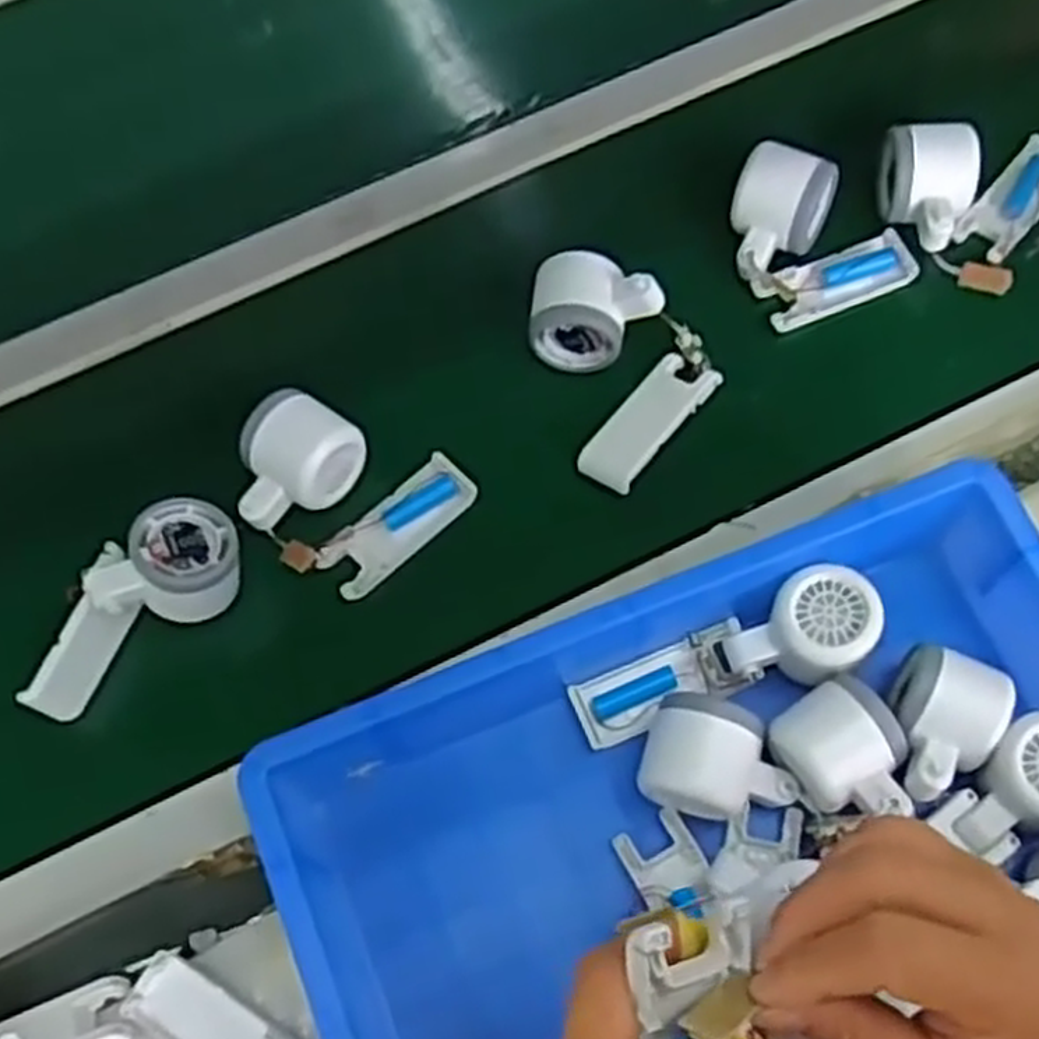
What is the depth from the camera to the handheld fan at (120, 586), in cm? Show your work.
Edges: (21, 706), (228, 516)
Real size across the view ≈ 16.8 cm
Size in pixels = √((228 − 21)² + (706 − 516)²) = 281 px
Focal length ≈ 1050 px
Depth = focal length × real size ÷ size in pixels = 1050 × 16.8 ÷ 281 = 62.8 cm
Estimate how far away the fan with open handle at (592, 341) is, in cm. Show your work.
Edges: (537, 269), (668, 441)
Real size across the view ≈ 13.5 cm
Size in pixels = √((668 − 537)² + (441 − 269)²) = 216 px
Depth = focal length × real size ÷ size in pixels = 1050 × 13.5 ÷ 216 = 65.6 cm
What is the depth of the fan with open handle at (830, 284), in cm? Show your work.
Edges: (754, 147), (855, 307)
Real size across the view ≈ 12.4 cm
Size in pixels = √((855 − 754)² + (307 − 147)²) = 189 px
Depth = focal length × real size ÷ size in pixels = 1050 × 12.4 ÷ 189 = 68.9 cm
